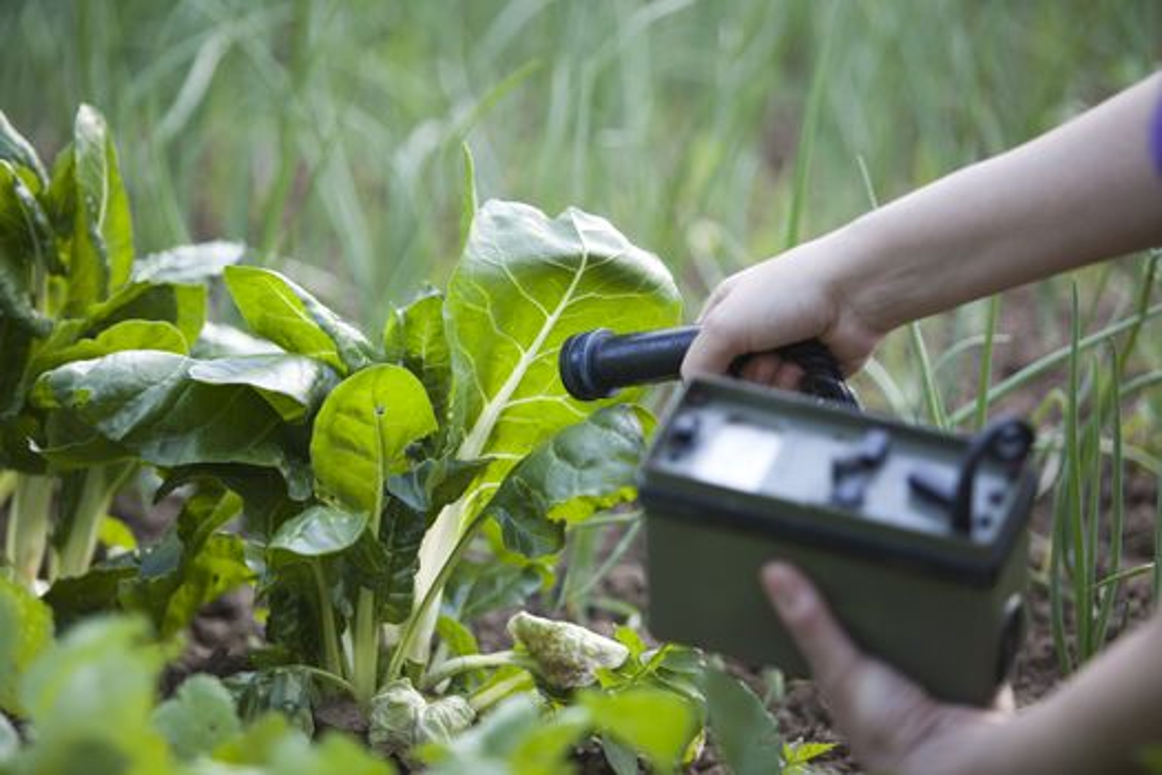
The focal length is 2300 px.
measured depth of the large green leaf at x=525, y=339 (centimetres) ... 134
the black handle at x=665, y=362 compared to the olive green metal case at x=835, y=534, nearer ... olive green metal case
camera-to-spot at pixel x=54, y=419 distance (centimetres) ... 134
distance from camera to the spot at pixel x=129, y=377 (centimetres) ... 127
